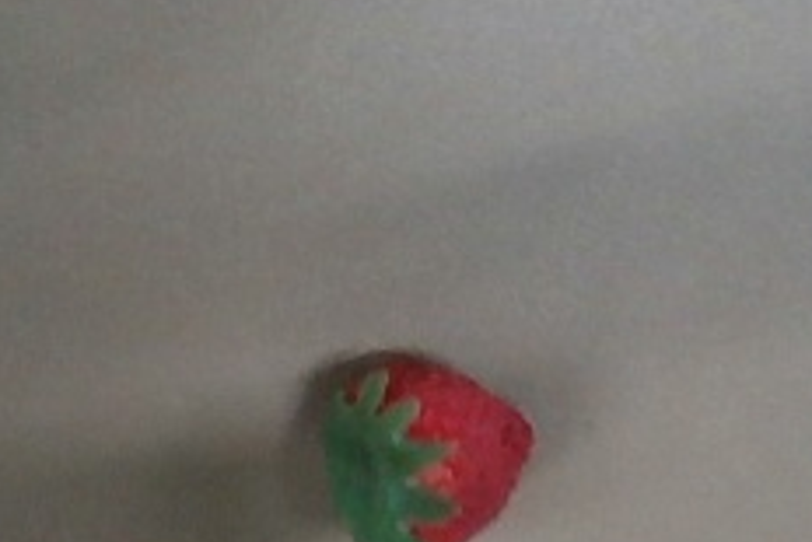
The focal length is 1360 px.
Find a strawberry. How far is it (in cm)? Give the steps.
Position in the image: (425, 449)
Endpoints: (327, 418), (502, 506)
Apparent size = √((502 − 327)² + (506 − 418)²) = 196 px
True size ≈ 3.1 cm
Depth = focal length × true size ÷ apparent size = 1360 × 3.1 ÷ 196 = 21.5 cm
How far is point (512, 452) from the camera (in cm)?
22.1
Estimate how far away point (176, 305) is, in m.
0.23
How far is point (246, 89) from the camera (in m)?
0.22
